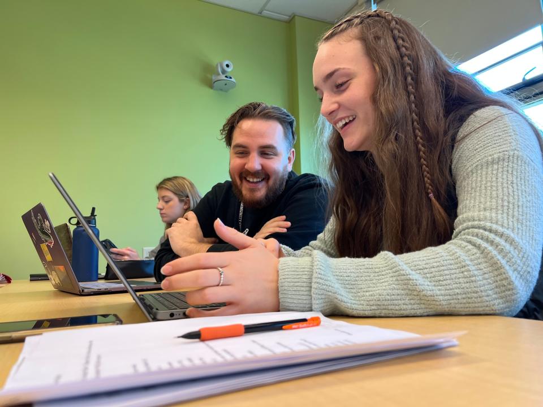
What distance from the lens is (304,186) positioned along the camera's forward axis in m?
1.61

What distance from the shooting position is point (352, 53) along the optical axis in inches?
37.3

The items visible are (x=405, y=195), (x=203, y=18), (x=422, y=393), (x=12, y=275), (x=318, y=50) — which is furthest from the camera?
(x=203, y=18)

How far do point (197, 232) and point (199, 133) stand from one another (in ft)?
4.92

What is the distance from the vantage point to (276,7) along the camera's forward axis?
124 inches

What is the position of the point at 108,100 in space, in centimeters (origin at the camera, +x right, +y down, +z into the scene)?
(-110, -70, 273)

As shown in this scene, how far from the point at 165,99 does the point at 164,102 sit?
0.9 inches

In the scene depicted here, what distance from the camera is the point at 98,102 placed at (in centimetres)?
270

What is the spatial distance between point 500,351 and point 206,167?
2.72 meters

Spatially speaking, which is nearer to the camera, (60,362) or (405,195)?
(60,362)

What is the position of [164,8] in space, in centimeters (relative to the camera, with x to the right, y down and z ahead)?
(-78, -142, 296)

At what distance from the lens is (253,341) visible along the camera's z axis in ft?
1.13

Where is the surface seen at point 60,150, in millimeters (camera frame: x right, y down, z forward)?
(-1341, -337, 2580)

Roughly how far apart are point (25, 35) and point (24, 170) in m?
0.87

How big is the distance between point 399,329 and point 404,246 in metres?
0.42

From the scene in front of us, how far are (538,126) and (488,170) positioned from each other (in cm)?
30

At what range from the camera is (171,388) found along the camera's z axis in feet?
0.86

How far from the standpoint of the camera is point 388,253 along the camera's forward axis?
585 mm

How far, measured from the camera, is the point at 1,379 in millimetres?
326

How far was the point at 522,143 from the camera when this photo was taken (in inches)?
26.2

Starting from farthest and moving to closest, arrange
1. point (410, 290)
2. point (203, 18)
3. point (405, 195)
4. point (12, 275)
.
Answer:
point (203, 18)
point (12, 275)
point (405, 195)
point (410, 290)

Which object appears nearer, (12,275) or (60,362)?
(60,362)
